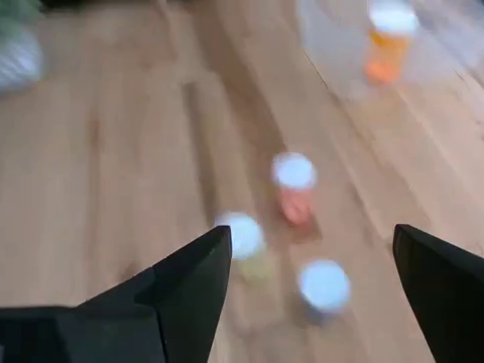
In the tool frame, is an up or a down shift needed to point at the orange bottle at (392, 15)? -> up
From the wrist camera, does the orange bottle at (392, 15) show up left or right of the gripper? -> right
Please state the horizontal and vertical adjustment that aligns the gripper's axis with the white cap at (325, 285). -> 0.9 cm right, 6.0 cm down
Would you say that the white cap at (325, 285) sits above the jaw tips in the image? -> no
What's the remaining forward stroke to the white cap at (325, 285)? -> 5.0 cm
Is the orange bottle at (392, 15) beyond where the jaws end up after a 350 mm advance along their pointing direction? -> no
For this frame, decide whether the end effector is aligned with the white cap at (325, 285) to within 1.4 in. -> no
